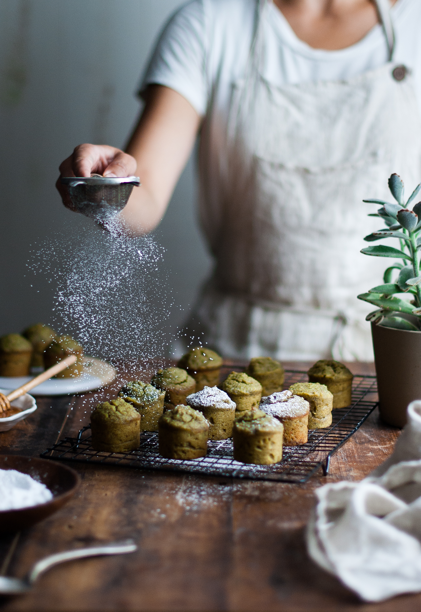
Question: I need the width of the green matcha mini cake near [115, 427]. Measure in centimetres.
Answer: About 4.8 centimetres

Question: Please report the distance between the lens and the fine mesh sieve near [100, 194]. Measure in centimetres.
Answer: About 90.5 centimetres

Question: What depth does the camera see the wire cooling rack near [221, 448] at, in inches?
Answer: About 35.6 inches

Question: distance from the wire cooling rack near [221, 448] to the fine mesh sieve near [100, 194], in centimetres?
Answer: About 28.0 centimetres

